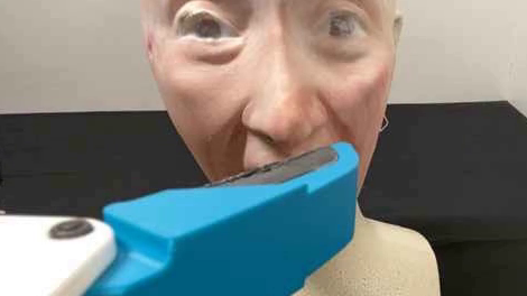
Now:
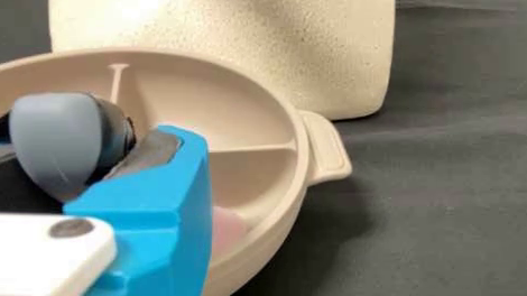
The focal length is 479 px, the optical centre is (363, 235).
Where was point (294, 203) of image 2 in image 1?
out of view
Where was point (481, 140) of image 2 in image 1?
out of view
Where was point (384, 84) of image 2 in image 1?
out of view
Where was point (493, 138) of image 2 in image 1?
out of view
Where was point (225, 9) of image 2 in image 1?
out of view
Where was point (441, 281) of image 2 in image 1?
out of view
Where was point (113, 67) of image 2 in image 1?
out of view
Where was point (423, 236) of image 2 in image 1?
out of view
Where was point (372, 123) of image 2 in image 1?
out of view
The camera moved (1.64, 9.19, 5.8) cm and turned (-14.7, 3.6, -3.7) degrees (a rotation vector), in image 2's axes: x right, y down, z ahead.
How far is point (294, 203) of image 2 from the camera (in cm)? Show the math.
Same point in image 1: out of view, so can't triangulate
Estimated depth ≈ 19.3 cm
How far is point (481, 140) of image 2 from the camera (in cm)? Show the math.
Same point in image 1: out of view, so can't triangulate
Estimated depth ≈ 30.4 cm
